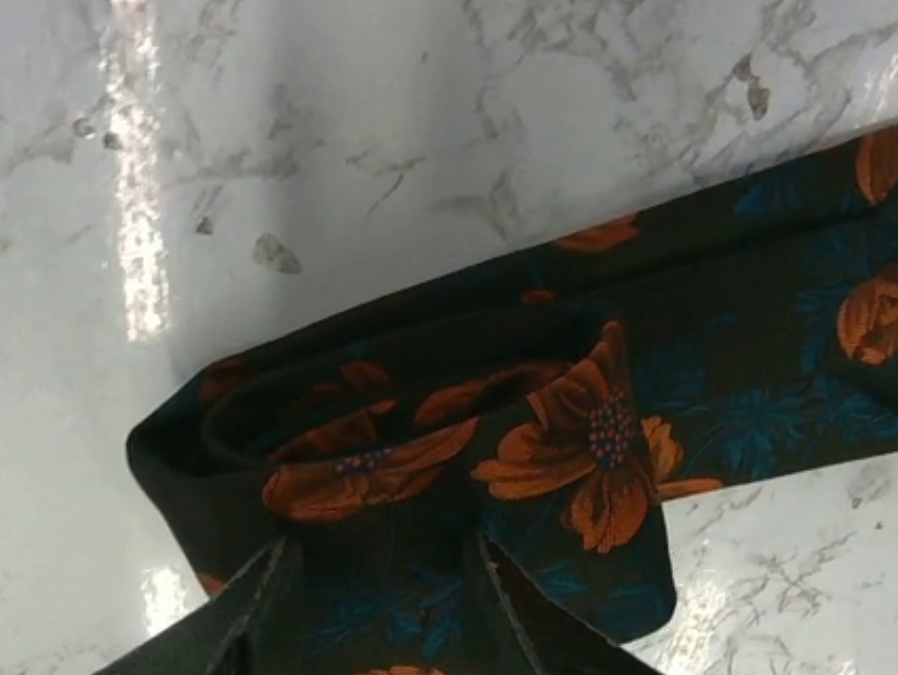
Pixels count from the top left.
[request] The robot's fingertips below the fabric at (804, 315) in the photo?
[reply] yes
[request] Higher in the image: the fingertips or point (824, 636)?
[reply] the fingertips
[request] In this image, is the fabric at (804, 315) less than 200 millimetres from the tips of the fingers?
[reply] yes
